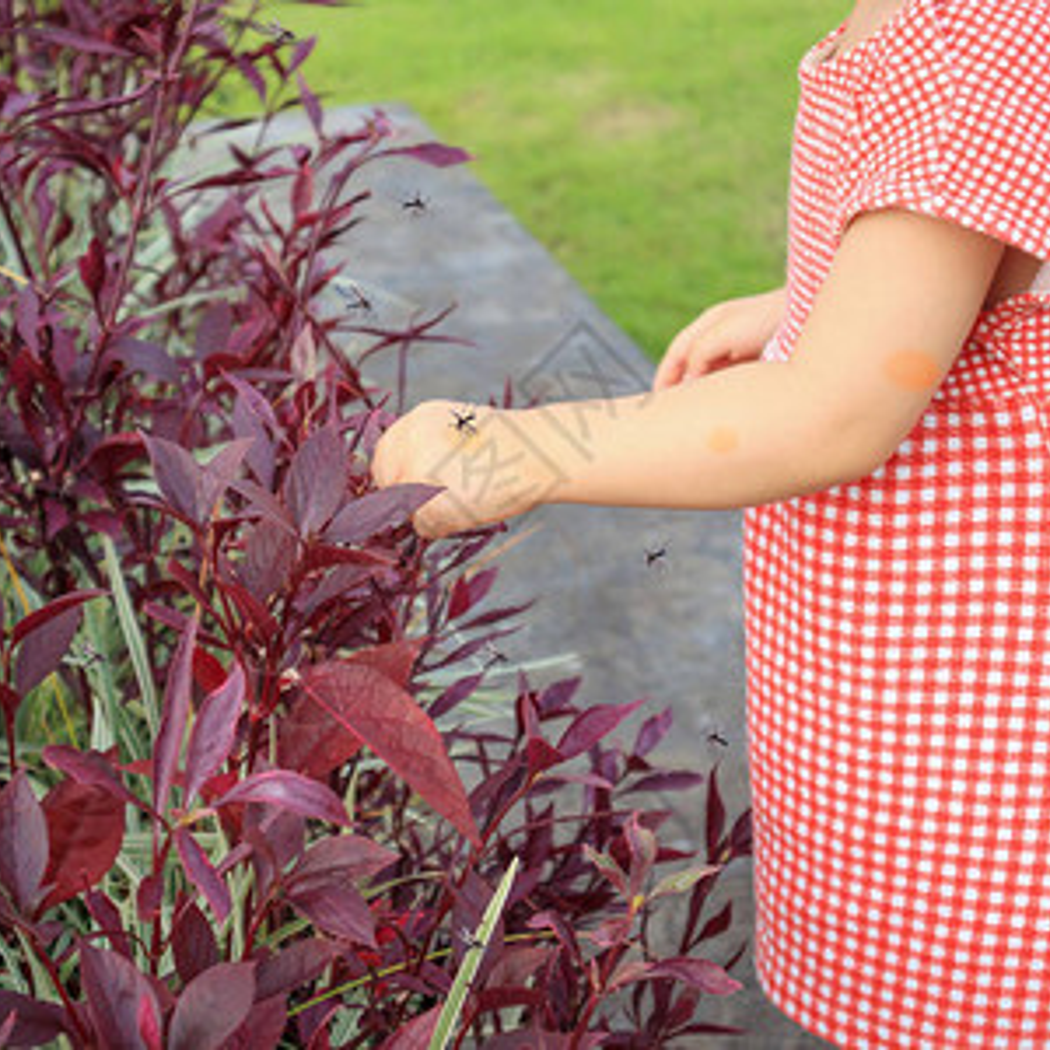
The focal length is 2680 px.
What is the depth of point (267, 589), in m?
1.039
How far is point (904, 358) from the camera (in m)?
1.219
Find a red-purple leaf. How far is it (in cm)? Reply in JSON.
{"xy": [173, 719], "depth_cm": 97.0}
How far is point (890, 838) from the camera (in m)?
1.408
